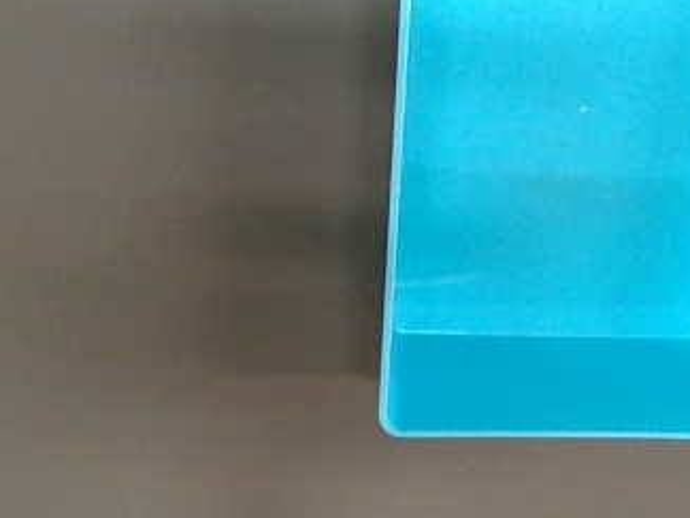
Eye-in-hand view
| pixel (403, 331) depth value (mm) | 542 |
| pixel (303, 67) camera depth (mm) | 472 |
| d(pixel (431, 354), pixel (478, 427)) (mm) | 76 |
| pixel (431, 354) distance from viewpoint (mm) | 521 |
